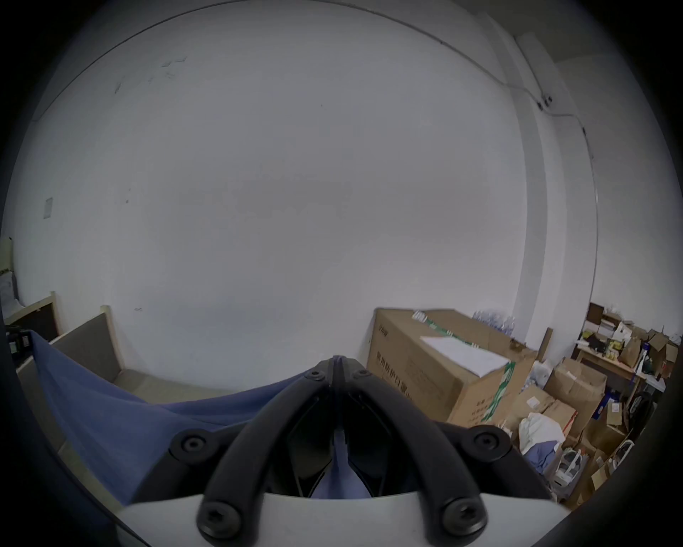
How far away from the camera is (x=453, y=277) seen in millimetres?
1122

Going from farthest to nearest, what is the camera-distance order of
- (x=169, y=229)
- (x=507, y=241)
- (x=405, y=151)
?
(x=507, y=241) > (x=405, y=151) > (x=169, y=229)

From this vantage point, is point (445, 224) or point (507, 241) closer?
point (445, 224)

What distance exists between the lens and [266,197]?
0.764m

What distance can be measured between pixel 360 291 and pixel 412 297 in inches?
12.23

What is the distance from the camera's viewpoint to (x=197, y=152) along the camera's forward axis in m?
0.623

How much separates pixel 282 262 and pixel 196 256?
385 mm

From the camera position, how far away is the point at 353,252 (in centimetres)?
92.3

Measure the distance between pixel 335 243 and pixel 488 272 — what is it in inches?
45.25

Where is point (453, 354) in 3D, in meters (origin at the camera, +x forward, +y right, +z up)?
(0.544, 0.353, -0.255)

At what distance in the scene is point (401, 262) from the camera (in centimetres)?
100.0

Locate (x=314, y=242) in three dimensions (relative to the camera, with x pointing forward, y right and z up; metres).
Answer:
(0.865, -0.116, 0.136)

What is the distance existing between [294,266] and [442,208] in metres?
0.848

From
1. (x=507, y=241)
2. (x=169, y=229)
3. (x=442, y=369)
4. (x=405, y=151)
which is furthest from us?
(x=507, y=241)

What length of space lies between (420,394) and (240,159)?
3.591ft

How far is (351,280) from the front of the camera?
947 mm

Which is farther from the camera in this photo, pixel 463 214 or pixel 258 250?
pixel 463 214

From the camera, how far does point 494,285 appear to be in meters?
1.269

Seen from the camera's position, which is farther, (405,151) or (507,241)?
(507,241)

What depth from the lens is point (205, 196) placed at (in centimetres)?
68.2

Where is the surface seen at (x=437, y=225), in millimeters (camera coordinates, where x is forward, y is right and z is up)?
(1016, 525, 265)

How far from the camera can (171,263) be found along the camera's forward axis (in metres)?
0.679

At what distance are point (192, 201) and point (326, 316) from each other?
2.640ft
